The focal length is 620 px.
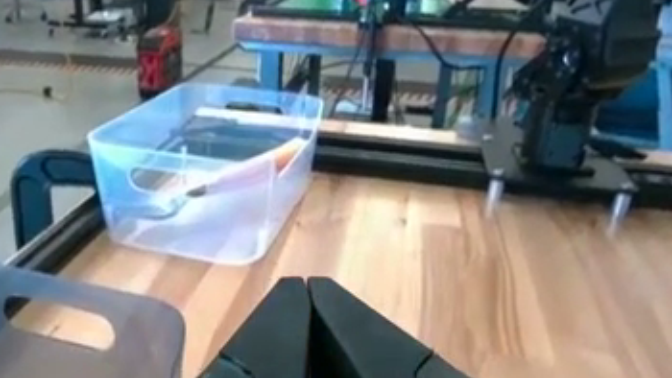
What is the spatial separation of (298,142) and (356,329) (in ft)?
1.644

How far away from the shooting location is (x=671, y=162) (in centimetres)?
65.7

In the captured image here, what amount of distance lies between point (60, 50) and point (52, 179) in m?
5.097

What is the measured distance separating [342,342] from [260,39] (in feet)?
5.364

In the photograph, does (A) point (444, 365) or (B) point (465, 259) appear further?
(B) point (465, 259)

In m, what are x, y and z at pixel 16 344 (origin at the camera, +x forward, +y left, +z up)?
(0.324, 0.178, -0.087)

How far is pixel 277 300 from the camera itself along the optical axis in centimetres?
9.3

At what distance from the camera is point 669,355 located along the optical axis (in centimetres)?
39.2

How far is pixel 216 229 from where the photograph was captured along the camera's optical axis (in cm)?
43.9

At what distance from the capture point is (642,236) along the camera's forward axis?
1.791 feet

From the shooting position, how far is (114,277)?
1.351 feet

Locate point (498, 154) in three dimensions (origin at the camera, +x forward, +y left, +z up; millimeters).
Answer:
(639, -156, 34)

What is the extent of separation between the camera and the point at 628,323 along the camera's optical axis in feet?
1.384

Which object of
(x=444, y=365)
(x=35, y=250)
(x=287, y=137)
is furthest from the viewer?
(x=287, y=137)

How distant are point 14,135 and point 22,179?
3.158 metres

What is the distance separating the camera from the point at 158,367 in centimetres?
23.8

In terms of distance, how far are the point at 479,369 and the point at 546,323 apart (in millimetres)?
75

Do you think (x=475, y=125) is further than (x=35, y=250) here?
Yes

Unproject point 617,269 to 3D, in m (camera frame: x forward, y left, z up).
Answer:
(0.488, -0.205, -0.060)

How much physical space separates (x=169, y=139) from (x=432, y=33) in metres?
1.167

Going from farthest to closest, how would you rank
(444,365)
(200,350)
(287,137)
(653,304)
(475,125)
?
(475,125), (287,137), (653,304), (200,350), (444,365)

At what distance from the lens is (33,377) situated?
305 millimetres
